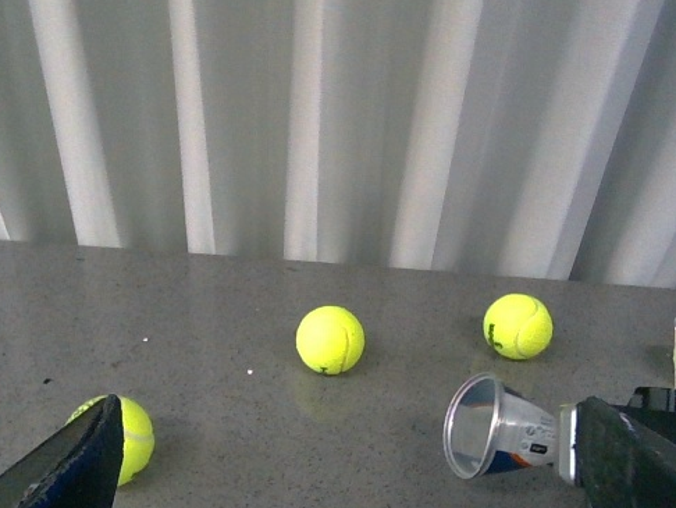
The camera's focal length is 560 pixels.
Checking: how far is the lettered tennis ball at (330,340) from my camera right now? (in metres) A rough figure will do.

The lettered tennis ball at (330,340) sits about 0.53 m away.

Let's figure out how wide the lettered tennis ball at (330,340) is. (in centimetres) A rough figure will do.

Looks like 7 cm.

